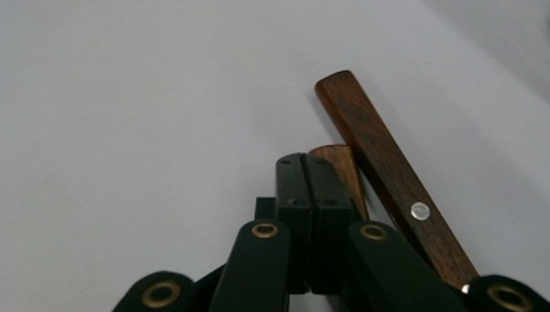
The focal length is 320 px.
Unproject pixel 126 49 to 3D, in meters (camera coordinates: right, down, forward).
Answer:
(-0.071, -0.051, 0.149)

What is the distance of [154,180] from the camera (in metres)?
0.121

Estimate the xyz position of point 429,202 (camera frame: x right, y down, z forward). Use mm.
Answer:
(41, 13, 86)

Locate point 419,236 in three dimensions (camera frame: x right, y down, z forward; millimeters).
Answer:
(37, 21, 82)

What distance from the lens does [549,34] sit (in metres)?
0.141

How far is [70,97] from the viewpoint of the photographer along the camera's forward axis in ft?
0.455

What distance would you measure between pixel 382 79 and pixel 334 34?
0.032 m

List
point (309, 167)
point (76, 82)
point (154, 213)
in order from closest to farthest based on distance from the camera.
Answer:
point (309, 167)
point (154, 213)
point (76, 82)

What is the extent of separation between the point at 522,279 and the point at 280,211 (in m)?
0.087

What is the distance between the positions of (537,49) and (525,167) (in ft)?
0.192

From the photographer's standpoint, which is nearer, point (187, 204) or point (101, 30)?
point (187, 204)

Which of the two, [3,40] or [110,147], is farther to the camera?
[3,40]

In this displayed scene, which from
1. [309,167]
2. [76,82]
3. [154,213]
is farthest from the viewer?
[76,82]

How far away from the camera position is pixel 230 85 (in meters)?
0.137

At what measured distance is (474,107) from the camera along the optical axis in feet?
0.419

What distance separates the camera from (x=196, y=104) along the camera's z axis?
13.4 centimetres

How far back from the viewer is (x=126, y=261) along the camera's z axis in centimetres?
10.8

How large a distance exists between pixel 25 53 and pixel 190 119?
9.5cm

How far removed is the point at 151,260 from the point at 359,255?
7.7 centimetres

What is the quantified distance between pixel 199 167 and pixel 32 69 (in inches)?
3.92

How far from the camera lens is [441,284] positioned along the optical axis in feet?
0.175

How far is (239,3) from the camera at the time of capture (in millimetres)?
157

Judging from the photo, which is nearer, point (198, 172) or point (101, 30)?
point (198, 172)
